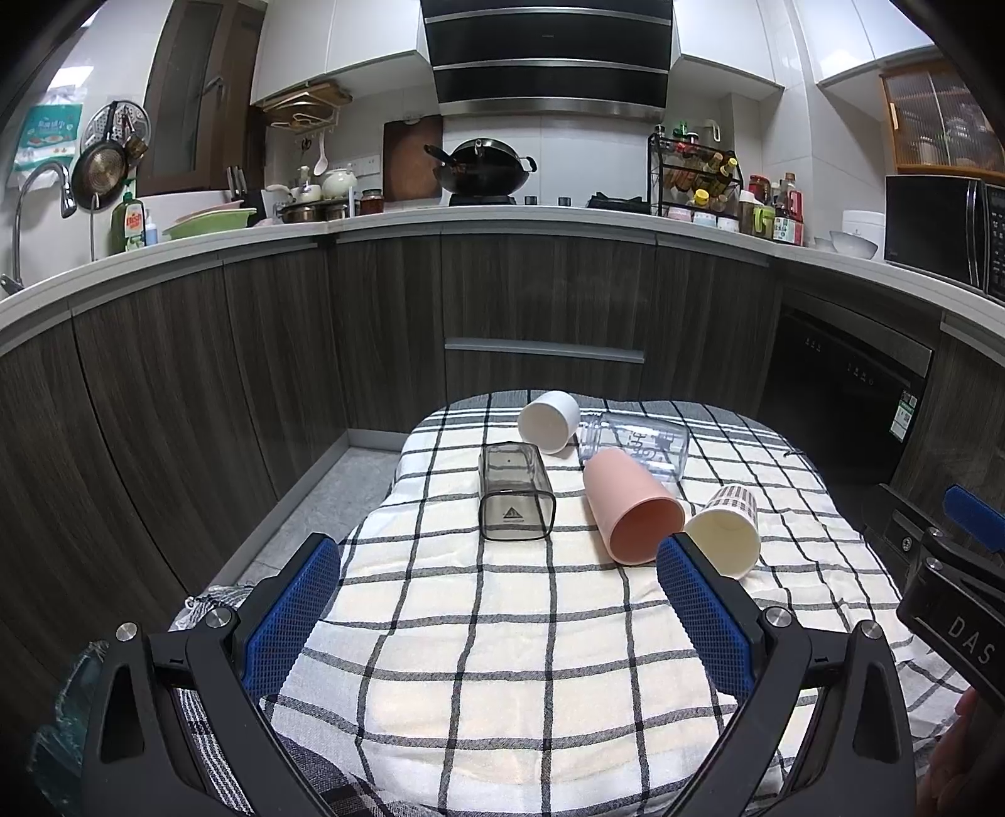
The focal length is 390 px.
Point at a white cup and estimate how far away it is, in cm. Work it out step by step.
Pixel: (549, 421)
Opposite edges: (528, 405), (572, 435)
Span in the image = sqrt((572 - 528)**2 + (435 - 405)**2) = 53 px
True span ~ 6.5 cm
Distance from the camera = focal length * true span / span in the image = 390 * 6.5 / 53 = 47.8 cm
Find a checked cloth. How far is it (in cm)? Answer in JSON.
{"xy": [469, 676], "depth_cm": 22.2}
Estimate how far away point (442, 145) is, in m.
1.305
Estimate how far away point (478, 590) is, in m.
0.293
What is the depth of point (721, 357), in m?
1.002
